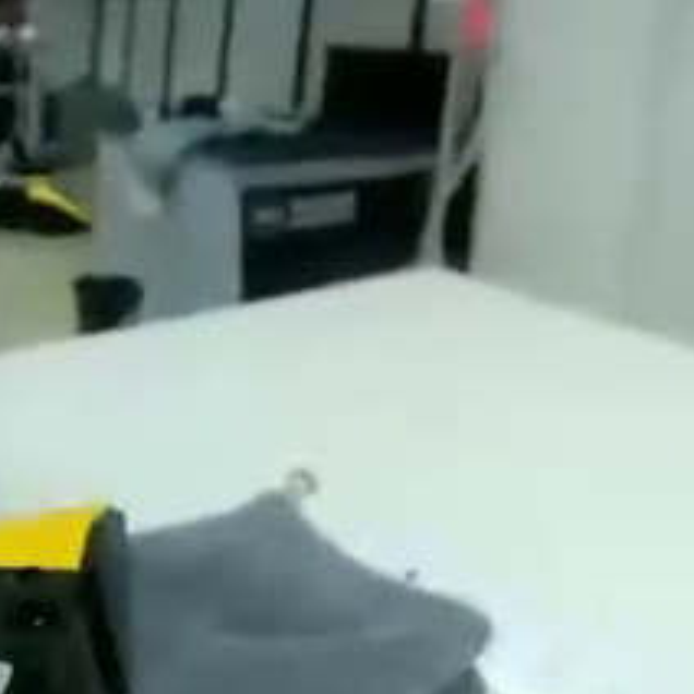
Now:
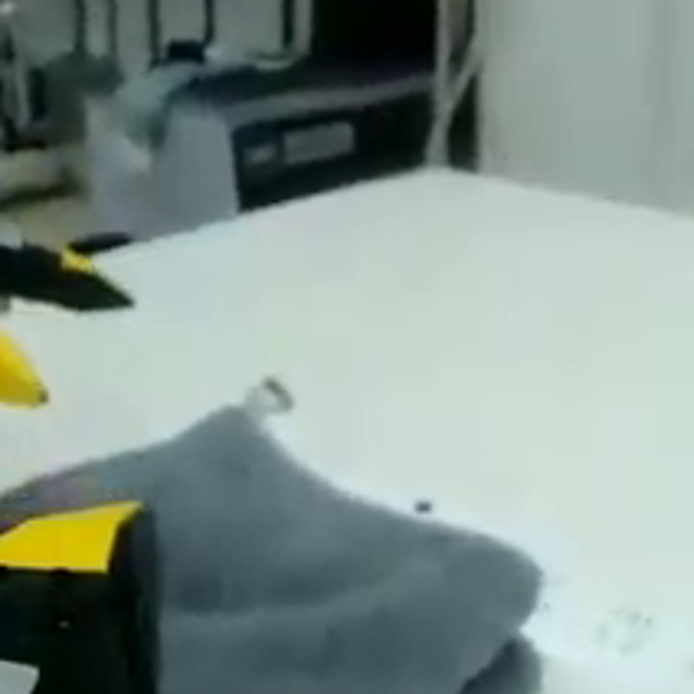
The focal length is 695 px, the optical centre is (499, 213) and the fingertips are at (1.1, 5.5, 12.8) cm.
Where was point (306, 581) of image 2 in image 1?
[304, 616]
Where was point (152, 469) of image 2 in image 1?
[202, 535]
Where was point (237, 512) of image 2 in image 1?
[263, 566]
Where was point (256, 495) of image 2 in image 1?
[281, 555]
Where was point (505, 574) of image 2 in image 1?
[470, 627]
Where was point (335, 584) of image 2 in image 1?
[325, 619]
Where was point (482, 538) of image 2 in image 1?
[455, 601]
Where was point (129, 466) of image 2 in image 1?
[183, 532]
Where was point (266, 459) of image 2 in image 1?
[295, 531]
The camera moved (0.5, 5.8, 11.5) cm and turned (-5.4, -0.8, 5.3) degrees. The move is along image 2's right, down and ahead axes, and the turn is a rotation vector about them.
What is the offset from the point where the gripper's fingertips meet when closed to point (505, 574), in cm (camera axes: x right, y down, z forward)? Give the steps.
In image 1: (470, 627)
Lens distortion: too large to triangulate
Depth by eye ≈ 22.4 cm
Right of the camera ≈ 0.2 cm
Down from the camera ≈ 12.9 cm
From the fingertips = (right, down, depth) − fingertips = (0.2, 12.9, 22.4) − (1.1, 5.5, 12.8) = (-0.9, 7.4, 9.6) cm
Is that point where the fingertips would close? no
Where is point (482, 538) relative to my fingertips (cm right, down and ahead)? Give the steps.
In image 1: (455, 601)
Lens distortion: too large to triangulate
Depth by eye ≈ 23.7 cm
Right of the camera ≈ -0.6 cm
Down from the camera ≈ 12.0 cm
From the fingertips = (right, down, depth) − fingertips = (-0.6, 12.0, 23.7) − (1.1, 5.5, 12.8) = (-1.7, 6.5, 10.9) cm
Is that point where the fingertips would close? no
